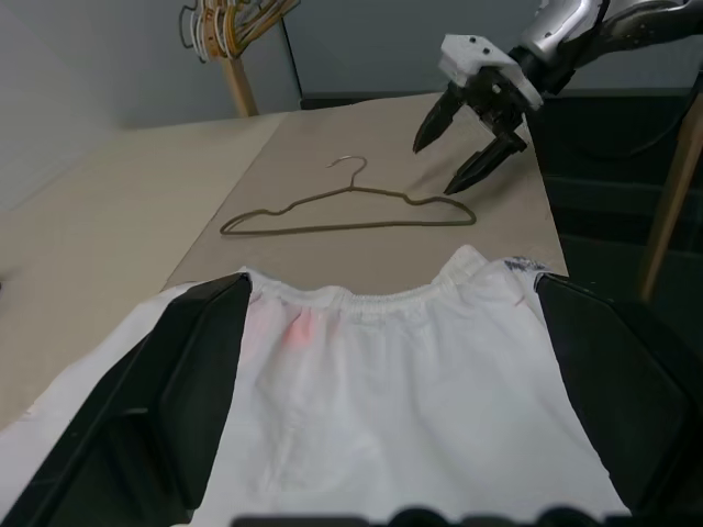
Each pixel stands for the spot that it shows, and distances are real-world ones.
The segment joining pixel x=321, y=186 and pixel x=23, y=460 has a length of 0.383 metres.
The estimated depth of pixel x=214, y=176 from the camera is 0.613 metres.
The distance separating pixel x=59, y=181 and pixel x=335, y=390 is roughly 0.686 metres.
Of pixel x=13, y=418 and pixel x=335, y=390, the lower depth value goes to pixel x=335, y=390.
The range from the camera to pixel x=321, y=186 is 0.529 metres.
